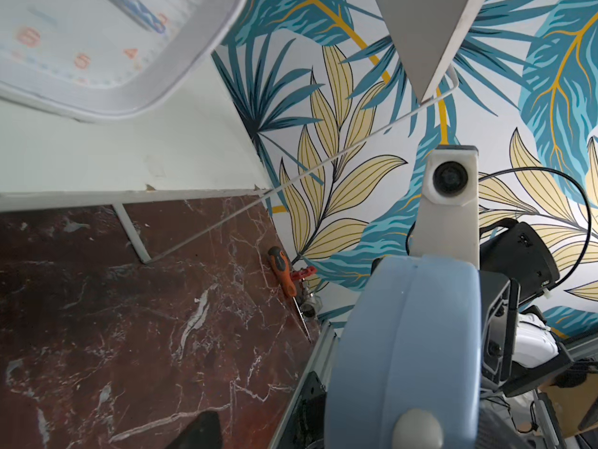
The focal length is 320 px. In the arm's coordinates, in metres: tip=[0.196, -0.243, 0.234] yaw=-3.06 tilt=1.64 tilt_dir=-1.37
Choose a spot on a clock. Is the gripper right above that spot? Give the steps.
Clock: pixel (81, 37)
Where the gripper would land: left of the picture
Error right in the picture: about -0.135 m, ignoring height (the point only appears right of the landing spot because of the viewpoint)
Error up in the picture: about 0.048 m
Picture right, in the arm's axes = (cos(yaw), sin(yaw)) = (cos(-3.06), sin(-3.06)) = (-0.997, -0.082)
Picture up, in the arm's axes = (-sin(yaw), cos(yaw)) = (0.082, -0.997)
Move = error right * picture right + error up * picture up = -0.135 * (-0.997, -0.082) + 0.048 * (0.082, -0.997) = (0.139, -0.037) m
Goal = tip + move = (0.196, -0.243) + (0.139, -0.037) = (0.335, -0.280) m
Distance to move = sqrt(0.139^2 + (-0.037)^2) = 0.144 m
Lined up (within 0.02 m)? 0.144 >= 0.02, so no
